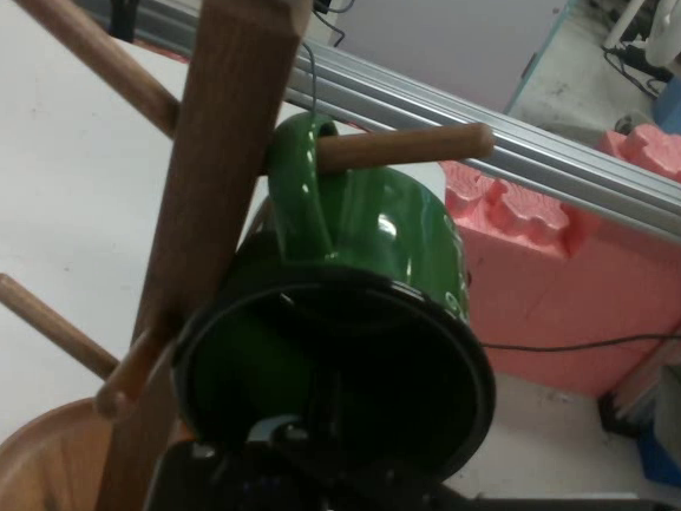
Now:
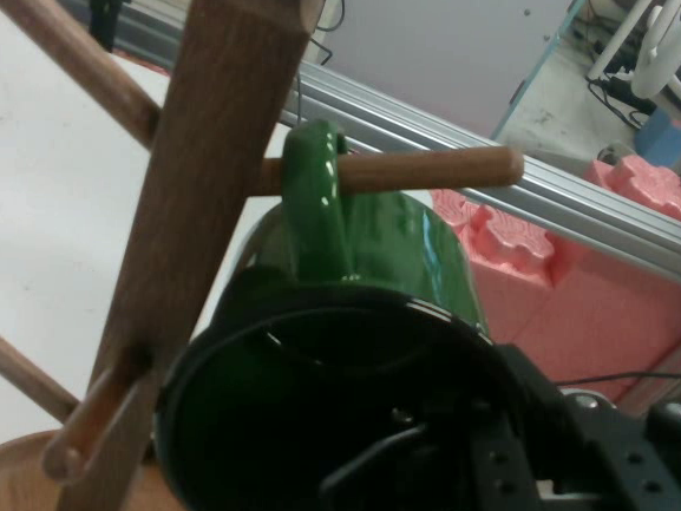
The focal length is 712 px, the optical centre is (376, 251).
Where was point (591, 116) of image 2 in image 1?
[608, 86]
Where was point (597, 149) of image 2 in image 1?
[615, 119]
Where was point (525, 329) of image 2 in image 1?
[543, 300]
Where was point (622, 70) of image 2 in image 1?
[639, 38]
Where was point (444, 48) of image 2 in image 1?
[454, 25]
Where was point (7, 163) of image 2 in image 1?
[42, 153]
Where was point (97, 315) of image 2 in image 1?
[132, 292]
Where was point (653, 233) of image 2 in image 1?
[666, 200]
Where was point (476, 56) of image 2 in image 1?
[486, 31]
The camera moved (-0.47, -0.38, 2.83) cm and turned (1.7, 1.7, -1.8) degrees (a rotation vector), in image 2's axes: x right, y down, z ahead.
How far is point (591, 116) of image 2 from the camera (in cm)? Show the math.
Same point in image 1: (608, 86)
Lens distortion: small
Without the rotation = (608, 86) rotated by (-1.7, -1.7, 1.8) degrees = (588, 116)
Shift in x = 588 - 591 = -3 px, too small to triangulate
Estimated depth ≈ 280.7 cm
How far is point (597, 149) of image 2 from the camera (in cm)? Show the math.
Same point in image 1: (615, 119)
Lens distortion: small
Without the rotation = (615, 119) rotated by (-1.7, -1.7, 1.8) degrees = (594, 149)
Shift in x = 594 - 597 = -3 px, too small to triangulate
Estimated depth ≈ 260.9 cm
